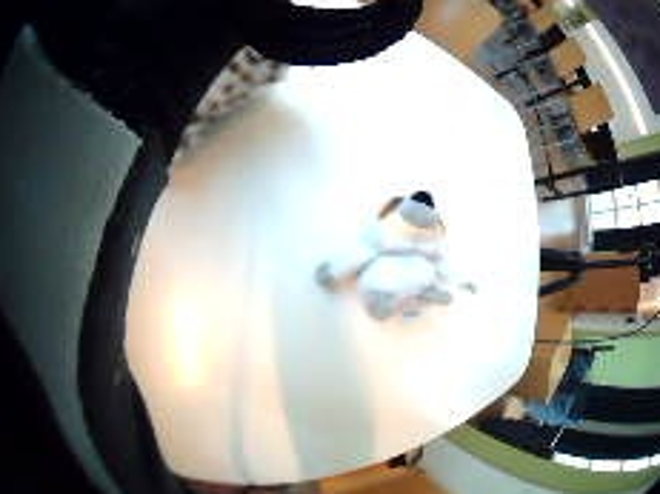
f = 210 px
[request] Find the depth of the point at (x=235, y=321).
(A) 7.9 inches (B) 3.6 inches
[reply] A
[request] Is the point at (x=195, y=338) more distant from the camera than 17 inches?
(A) Yes (B) No
[reply] B
[request] For this image, determine the depth of the point at (x=275, y=321).
(A) 4.0 inches (B) 8.3 inches
[reply] B
[request] Between the point at (x=324, y=386) and the point at (x=207, y=372), which is nearer the lens?
(A) the point at (x=324, y=386) (B) the point at (x=207, y=372)
[reply] B
[request] Is distance camera to the point at (x=212, y=292) smaller than 3.4 inches?
(A) No (B) Yes
[reply] A
